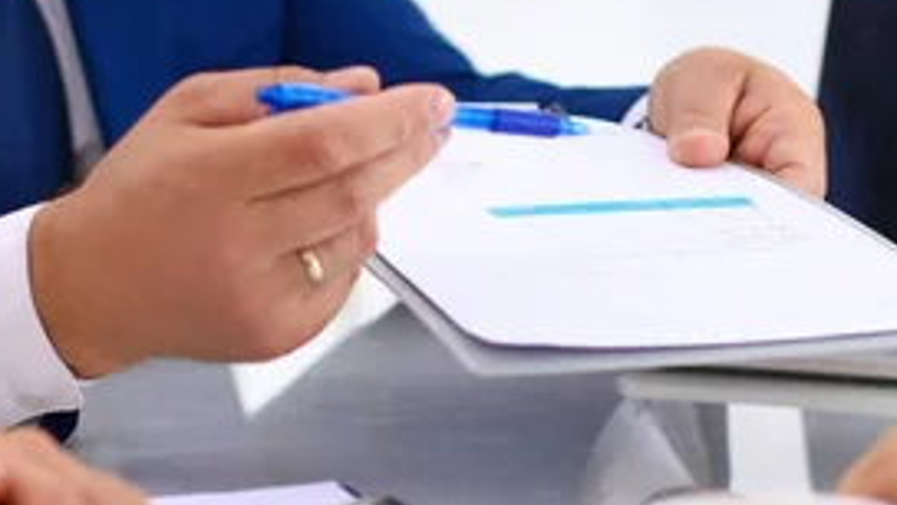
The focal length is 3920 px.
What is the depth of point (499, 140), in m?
1.693
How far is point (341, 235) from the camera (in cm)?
152.3
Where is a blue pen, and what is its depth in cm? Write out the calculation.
Location: (460, 117)
Edge pixels: (258, 94), (588, 130)
Size in pixels = sqrt((588 - 258)^2 + (130 - 94)^2) = 332 px
Actual size ≈ 14.4 cm
Distance = focal length * actual size / size in pixels = 3920 * 14.4 / 332 = 170.0 cm
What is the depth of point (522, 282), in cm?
151.4
